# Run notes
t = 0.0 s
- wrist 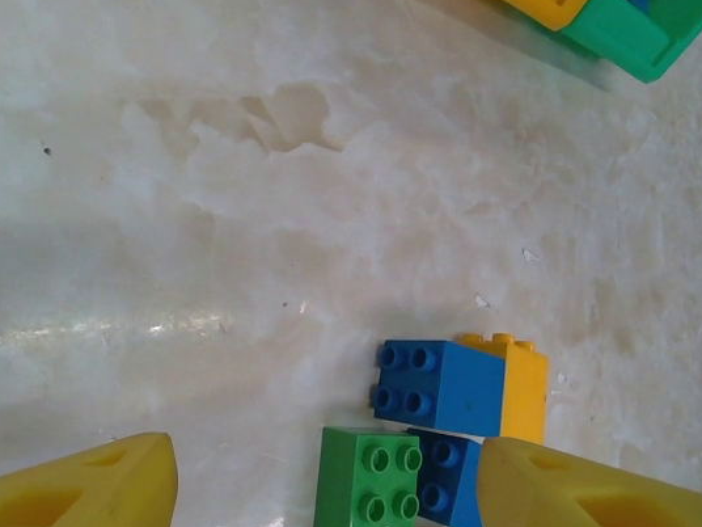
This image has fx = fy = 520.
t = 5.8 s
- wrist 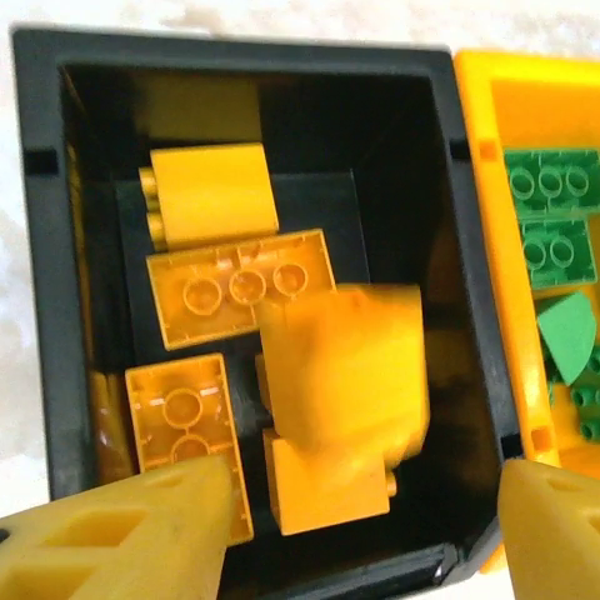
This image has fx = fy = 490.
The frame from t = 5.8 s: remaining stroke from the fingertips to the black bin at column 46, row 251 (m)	0.036
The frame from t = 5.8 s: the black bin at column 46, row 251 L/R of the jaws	left
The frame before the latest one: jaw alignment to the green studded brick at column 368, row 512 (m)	right by 0.014; down by 0.074
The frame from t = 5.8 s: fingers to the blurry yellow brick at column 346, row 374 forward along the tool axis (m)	0.060
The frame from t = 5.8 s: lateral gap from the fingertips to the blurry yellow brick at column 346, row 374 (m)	left by 0.006
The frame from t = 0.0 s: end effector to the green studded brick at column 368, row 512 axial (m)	0.050
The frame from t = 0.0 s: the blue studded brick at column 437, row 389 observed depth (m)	0.184
